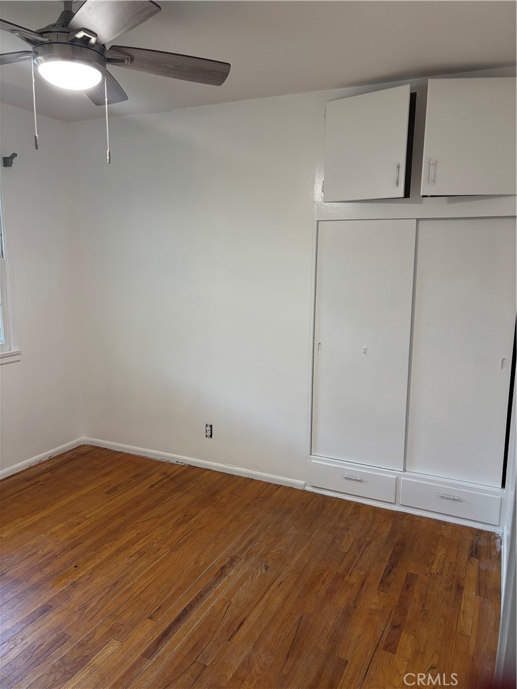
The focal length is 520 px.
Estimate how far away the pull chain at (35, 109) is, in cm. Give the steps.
Endpoints: (32, 57), (36, 150)
Real size ≈ 30.4 cm
Size in pixels = sqrt((36 - 32)^2 + (150 - 57)^2) = 93 px
Depth = focal length * real size / size in pixels = 520 * 30.4 / 93 = 170.0 cm
